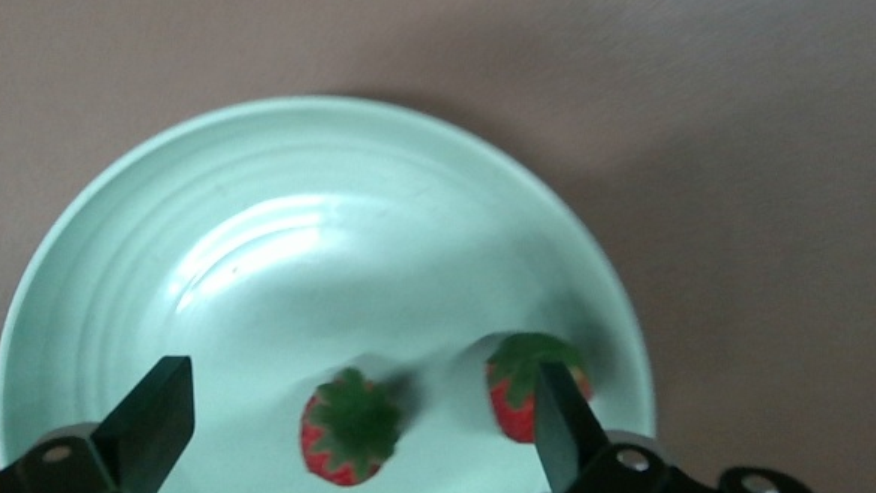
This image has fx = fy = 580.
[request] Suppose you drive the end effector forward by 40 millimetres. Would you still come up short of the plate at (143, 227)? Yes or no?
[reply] no
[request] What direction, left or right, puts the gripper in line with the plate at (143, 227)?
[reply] left
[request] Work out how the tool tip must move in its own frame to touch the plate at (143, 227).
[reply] 72 millimetres left, 43 millimetres up, 24 millimetres forward
